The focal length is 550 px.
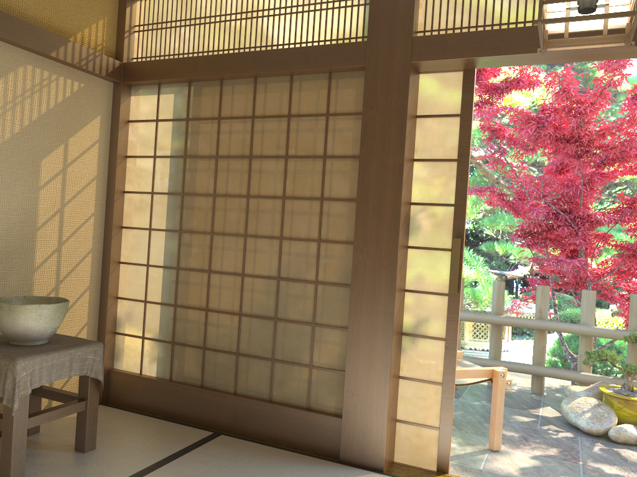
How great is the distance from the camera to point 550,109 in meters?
5.01

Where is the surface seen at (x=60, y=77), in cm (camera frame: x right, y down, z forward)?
(-161, -100, 344)

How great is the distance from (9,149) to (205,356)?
5.58 ft

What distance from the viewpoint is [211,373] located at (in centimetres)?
356

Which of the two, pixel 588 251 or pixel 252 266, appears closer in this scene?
pixel 252 266

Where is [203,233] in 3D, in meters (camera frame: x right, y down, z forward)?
(-0.75, -0.03, 3.61)

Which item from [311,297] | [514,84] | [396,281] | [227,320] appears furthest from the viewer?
[514,84]

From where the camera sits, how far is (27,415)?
2.63 metres

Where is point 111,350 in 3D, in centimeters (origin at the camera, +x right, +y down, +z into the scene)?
(-145, 79, 388)

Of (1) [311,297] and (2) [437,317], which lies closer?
(2) [437,317]

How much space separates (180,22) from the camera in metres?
3.72

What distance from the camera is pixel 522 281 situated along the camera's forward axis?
8.65 meters

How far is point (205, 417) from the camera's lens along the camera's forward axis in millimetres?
3517

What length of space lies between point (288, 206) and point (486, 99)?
3.66 meters

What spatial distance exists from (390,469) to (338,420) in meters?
0.38

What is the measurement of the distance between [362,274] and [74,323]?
200 cm

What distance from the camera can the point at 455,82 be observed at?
121 inches

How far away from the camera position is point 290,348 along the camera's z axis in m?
3.34

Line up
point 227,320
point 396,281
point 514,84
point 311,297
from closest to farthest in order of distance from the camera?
1. point 396,281
2. point 311,297
3. point 227,320
4. point 514,84

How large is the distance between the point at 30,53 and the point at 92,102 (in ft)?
1.69

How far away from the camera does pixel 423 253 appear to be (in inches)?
123

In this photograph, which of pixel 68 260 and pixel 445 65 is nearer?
pixel 445 65

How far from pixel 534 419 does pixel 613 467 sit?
3.00 ft
